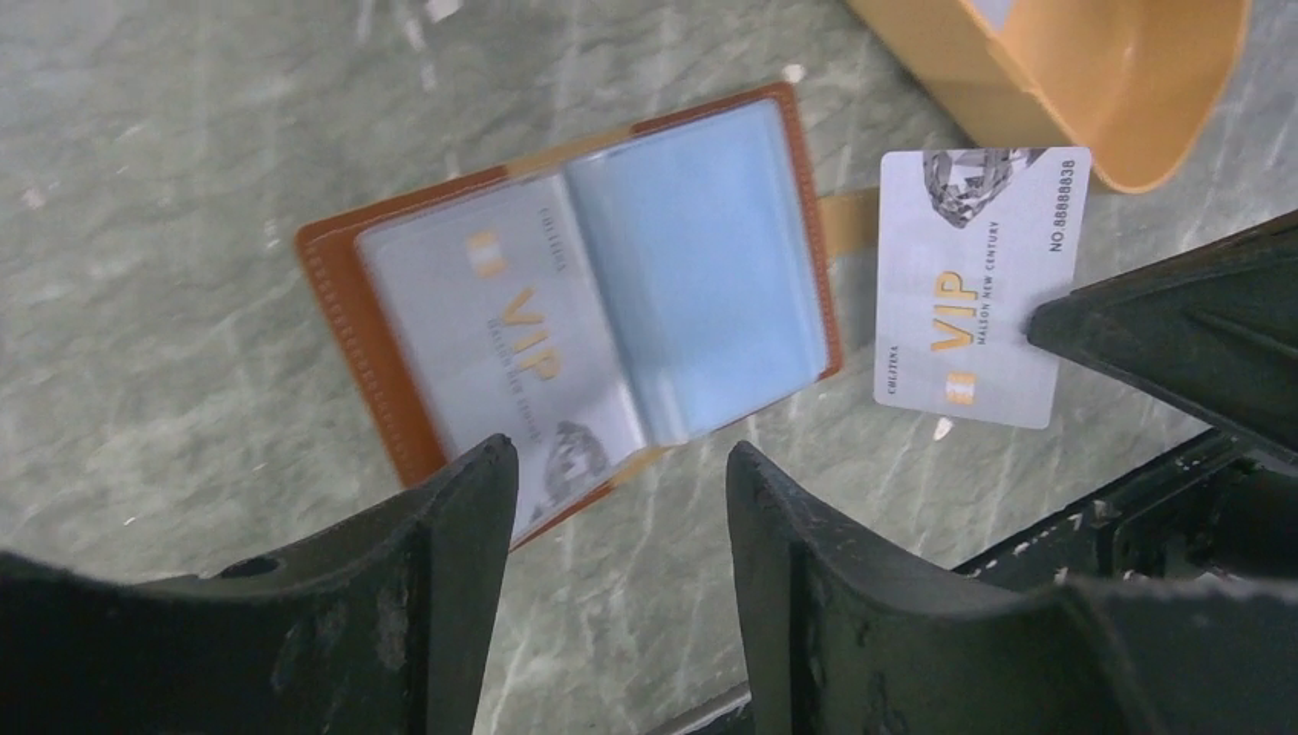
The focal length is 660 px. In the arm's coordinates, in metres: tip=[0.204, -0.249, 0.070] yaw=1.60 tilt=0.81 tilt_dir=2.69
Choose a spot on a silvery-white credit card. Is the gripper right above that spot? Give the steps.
Silvery-white credit card: at (980, 207)
Where the gripper would land: (555, 403)
Offset right in the picture ≈ 0.113 m
Offset up in the picture ≈ 0.057 m
Picture right, in the arm's axes = (cos(yaw), sin(yaw)) = (cos(1.60), sin(1.60)) = (-0.029, 1.000)
Picture up, in the arm's axes = (-sin(yaw), cos(yaw)) = (-1.000, -0.029)
Move = offset right · picture right + offset up · picture up = 0.113 · (-0.029, 1.000) + 0.057 · (-1.000, -0.029) = (-0.060, 0.111) m
Goal = tip + move = (0.204, -0.249) + (-0.060, 0.111) = (0.144, -0.138) m
Distance to move = √((-0.060)² + 0.111²) = 0.126 m
Lined up (within 0.02 m)? 0.126 ≥ 0.02, so no
